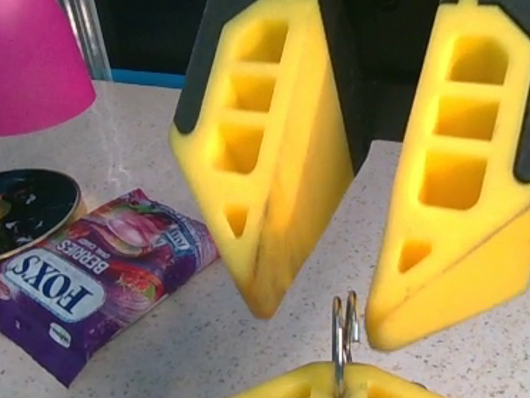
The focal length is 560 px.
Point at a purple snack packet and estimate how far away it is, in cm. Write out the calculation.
Pixel: (91, 277)
Opposite edges: (12, 340), (167, 206)
Size in pixels = √((167 − 12)² + (340 − 206)²) = 205 px
Real size ≈ 15.2 cm
Distance from the camera = focal length × real size ÷ size in pixels = 560 × 15.2 ÷ 205 = 41.5 cm
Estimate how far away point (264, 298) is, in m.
0.105
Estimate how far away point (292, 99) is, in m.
0.110
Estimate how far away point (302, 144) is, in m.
0.117
